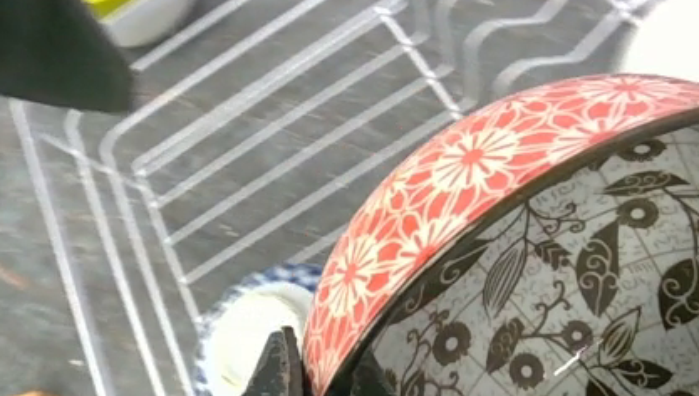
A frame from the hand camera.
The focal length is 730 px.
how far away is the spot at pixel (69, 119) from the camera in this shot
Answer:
0.560 m
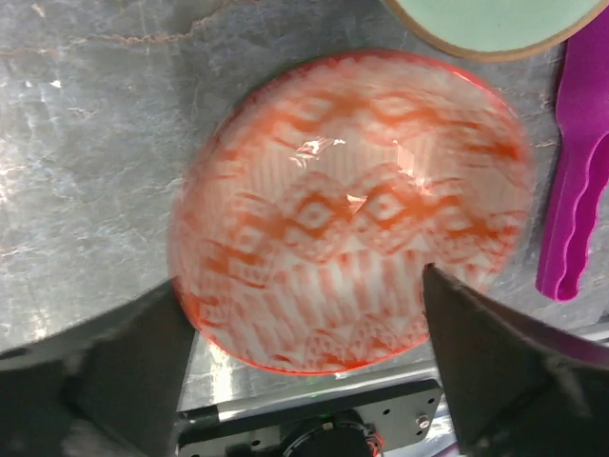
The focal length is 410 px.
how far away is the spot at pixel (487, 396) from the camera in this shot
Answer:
0.092 m
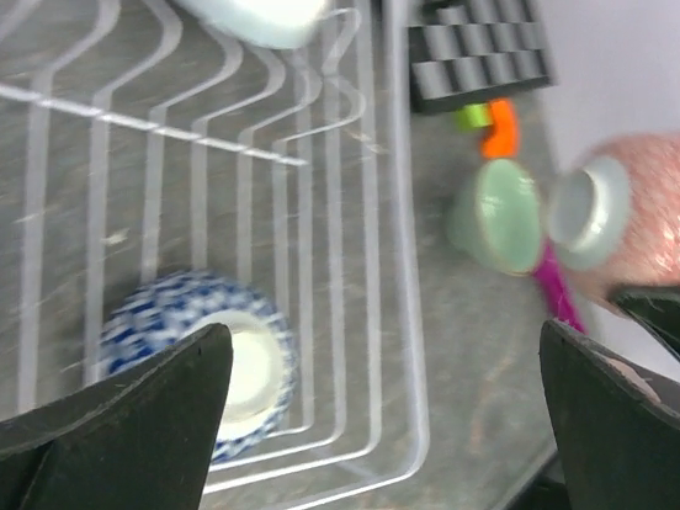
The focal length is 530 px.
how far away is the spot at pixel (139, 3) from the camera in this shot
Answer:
0.365 m
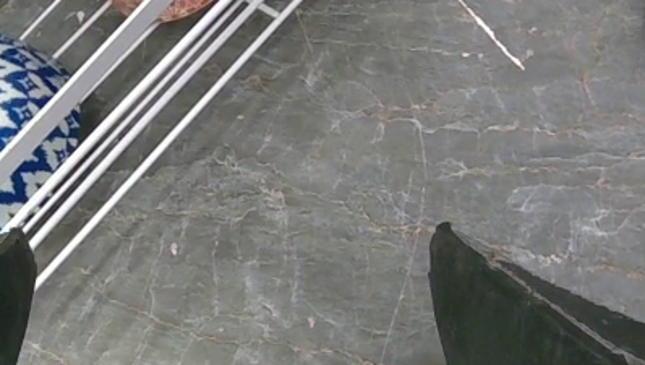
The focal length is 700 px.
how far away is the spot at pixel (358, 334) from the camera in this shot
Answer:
0.301 m
